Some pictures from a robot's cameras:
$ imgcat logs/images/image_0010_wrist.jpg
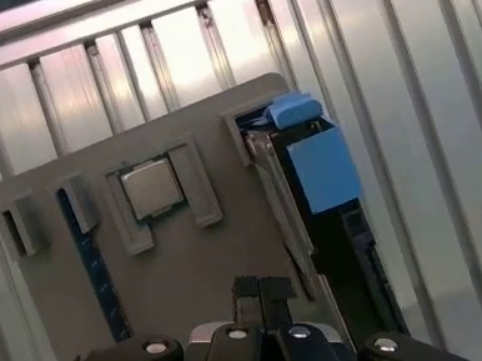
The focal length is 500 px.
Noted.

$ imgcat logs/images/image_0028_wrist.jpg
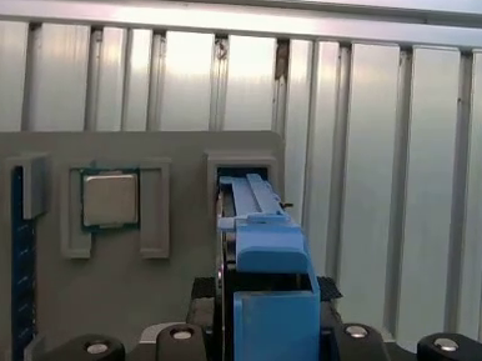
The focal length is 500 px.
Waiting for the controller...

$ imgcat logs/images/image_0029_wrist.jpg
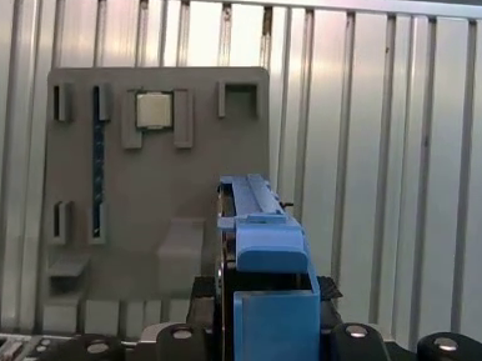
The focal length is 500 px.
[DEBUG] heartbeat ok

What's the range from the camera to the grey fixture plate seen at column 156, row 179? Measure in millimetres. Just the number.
463
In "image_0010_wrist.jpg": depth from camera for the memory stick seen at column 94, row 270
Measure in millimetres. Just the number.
304
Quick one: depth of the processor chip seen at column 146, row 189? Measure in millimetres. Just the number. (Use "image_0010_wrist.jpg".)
314
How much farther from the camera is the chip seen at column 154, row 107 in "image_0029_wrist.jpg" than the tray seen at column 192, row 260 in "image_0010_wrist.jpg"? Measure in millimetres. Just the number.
133
